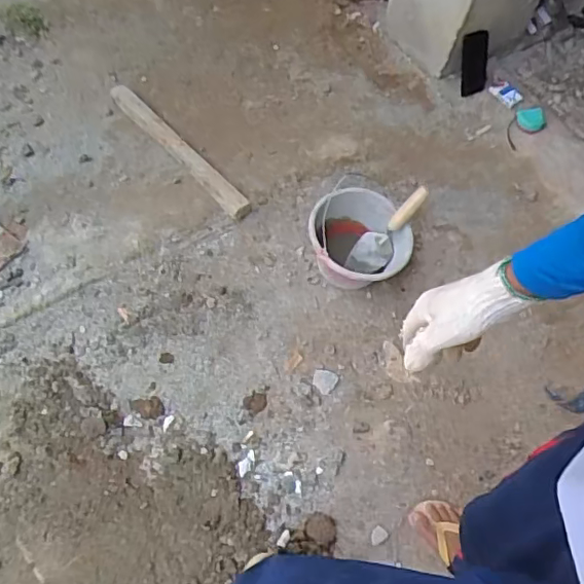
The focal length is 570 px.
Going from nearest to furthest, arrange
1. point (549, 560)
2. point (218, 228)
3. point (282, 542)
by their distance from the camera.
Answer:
point (549, 560) < point (282, 542) < point (218, 228)

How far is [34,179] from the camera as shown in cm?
153.7

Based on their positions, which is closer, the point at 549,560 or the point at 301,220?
the point at 549,560

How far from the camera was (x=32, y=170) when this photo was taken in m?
1.553

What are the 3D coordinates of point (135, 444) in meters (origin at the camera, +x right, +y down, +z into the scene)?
(-0.334, 0.325, 1.220)

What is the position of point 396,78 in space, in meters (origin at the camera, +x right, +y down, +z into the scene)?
(0.328, -0.670, 1.801)

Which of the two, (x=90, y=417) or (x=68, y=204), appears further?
(x=68, y=204)

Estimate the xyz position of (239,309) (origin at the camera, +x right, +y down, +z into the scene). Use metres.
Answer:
(-0.129, 0.044, 1.393)

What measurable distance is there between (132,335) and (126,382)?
0.116 meters

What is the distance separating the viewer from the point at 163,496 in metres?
1.174

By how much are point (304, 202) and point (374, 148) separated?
0.279 metres

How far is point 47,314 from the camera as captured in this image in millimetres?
1347

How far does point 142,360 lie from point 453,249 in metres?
0.835

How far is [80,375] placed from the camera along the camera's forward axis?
128.7 centimetres

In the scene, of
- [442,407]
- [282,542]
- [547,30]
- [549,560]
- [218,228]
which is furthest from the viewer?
[547,30]

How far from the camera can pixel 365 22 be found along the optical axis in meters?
1.919

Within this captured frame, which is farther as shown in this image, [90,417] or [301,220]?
[301,220]

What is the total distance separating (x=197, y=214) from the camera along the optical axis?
148.4 cm

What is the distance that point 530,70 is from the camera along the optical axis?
1879 millimetres

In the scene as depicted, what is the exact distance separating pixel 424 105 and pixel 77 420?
1316 millimetres

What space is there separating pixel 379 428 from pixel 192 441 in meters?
0.411

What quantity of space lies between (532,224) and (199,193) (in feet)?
2.963

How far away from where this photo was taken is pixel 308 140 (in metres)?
1.630
